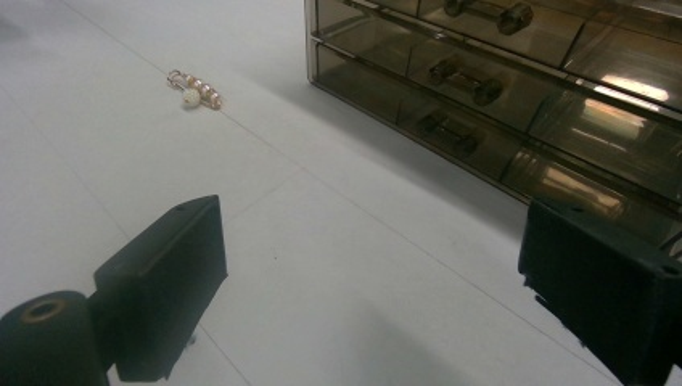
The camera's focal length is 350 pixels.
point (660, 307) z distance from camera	60 mm
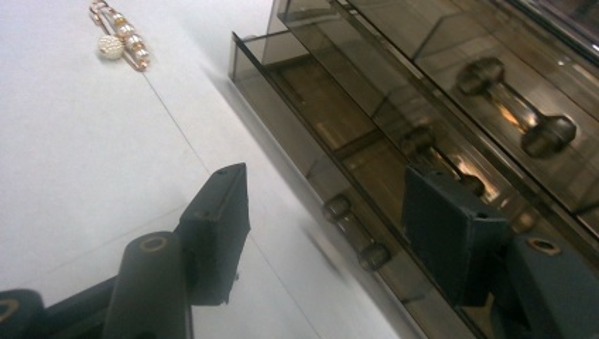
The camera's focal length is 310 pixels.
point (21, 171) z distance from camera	128 mm
